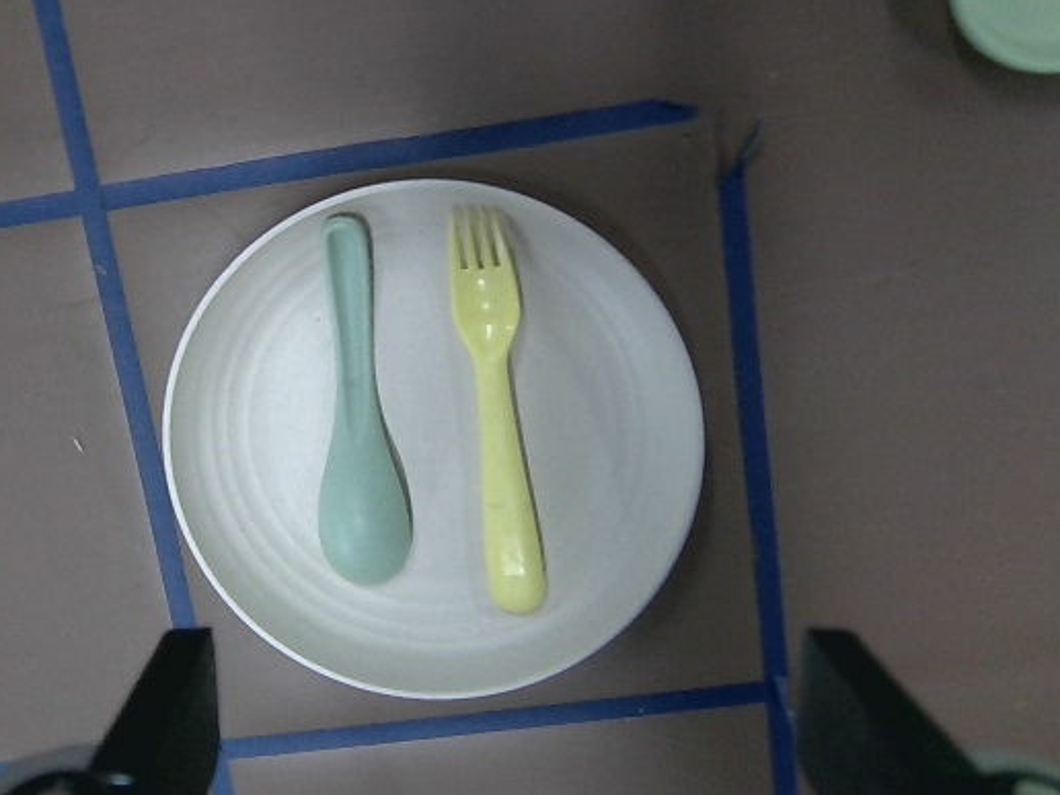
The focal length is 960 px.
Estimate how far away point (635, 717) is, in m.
0.414
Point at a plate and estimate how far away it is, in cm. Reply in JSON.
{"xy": [617, 446], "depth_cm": 38.6}
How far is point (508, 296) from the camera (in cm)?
36.3
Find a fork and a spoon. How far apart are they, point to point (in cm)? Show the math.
Fork: pixel (502, 446), depth ≈ 37.4 cm
Spoon: pixel (356, 446), depth ≈ 38.2 cm
Difference in the image plane ≈ 5.7 cm
Depth difference = 38.2 − 37.4 = 0.8 cm
Distance = √(difference in the image plane² + depth difference²) = √(5.7² + 0.8²) = 5.8 cm
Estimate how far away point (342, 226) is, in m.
0.353
